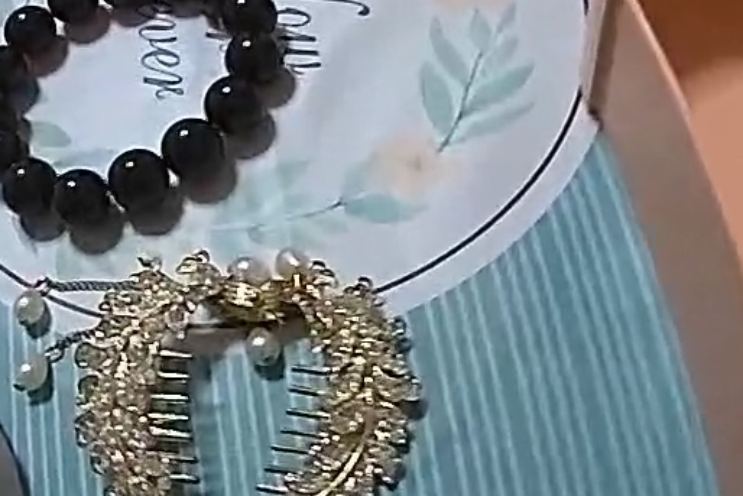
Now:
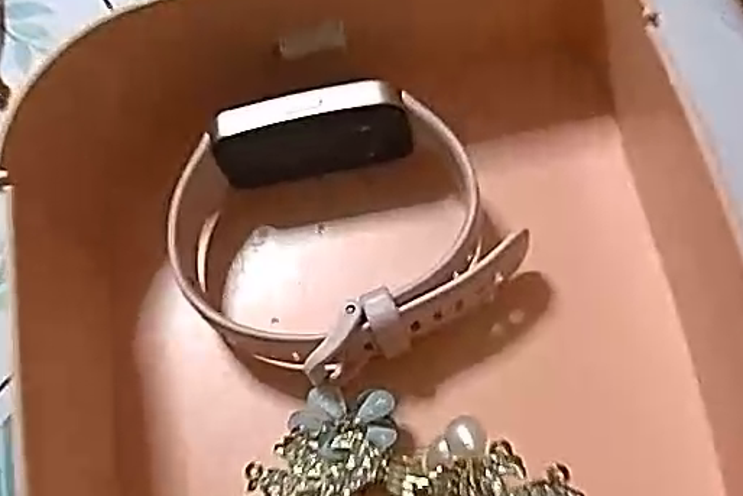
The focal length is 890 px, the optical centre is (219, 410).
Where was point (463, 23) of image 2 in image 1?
out of view
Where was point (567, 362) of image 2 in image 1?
out of view
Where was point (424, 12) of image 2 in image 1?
out of view
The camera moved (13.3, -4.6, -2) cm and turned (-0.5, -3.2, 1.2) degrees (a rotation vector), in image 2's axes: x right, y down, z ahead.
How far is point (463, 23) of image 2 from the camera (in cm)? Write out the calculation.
Same point in image 1: out of view, so can't triangulate
Depth by eye ~ 18.0 cm
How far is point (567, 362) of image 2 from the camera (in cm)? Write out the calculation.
Same point in image 1: out of view, so can't triangulate
Depth by eye ~ 17.4 cm
